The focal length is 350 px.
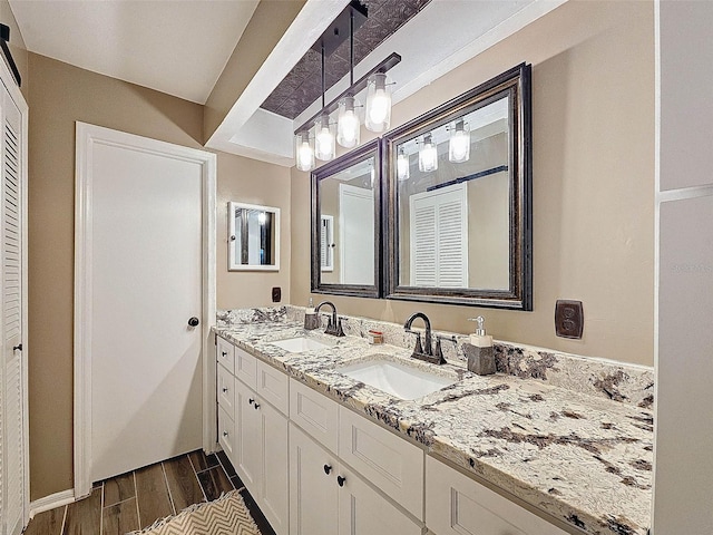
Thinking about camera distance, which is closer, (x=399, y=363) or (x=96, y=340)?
(x=399, y=363)

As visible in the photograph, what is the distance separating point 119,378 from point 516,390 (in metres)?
2.10

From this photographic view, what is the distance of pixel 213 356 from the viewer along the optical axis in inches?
90.7

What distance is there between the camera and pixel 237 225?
244 centimetres

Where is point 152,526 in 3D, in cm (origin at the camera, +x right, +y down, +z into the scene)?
(-95, 121, 162)

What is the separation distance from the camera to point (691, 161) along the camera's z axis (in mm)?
397

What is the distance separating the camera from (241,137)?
2299mm

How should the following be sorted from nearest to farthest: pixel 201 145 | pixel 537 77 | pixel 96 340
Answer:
pixel 537 77
pixel 96 340
pixel 201 145

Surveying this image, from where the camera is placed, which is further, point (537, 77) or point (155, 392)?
point (155, 392)

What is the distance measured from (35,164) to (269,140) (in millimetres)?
1264

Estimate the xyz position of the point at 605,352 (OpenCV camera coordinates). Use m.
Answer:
(0.74, 0.25, 1.03)

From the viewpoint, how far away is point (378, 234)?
5.98ft

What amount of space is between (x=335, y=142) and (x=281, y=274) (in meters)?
1.15

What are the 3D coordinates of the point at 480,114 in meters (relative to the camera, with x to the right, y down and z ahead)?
(0.49, -0.60, 1.36)

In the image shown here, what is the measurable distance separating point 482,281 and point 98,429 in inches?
86.2

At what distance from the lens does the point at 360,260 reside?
198cm

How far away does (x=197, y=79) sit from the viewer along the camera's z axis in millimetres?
2018

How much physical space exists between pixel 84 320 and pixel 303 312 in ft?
4.08

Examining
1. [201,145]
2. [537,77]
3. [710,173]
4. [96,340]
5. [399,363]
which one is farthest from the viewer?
[201,145]

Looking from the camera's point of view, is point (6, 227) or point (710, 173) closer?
point (710, 173)

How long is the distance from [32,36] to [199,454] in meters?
2.42

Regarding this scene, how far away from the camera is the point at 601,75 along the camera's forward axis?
3.42ft

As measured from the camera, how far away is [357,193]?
6.59 feet
